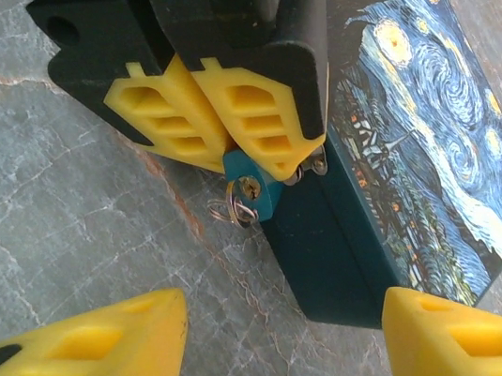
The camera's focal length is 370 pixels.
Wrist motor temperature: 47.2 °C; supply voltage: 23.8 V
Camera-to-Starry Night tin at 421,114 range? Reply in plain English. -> Looks like 6.2 inches.
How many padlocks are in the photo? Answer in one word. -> One
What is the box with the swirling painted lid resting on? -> The box is resting on a grey veined surface.
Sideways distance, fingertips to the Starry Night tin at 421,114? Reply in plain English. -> Best guess: 2.3 inches right.
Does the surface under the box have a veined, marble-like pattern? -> Yes, it does.
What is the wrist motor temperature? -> 47.2 °C
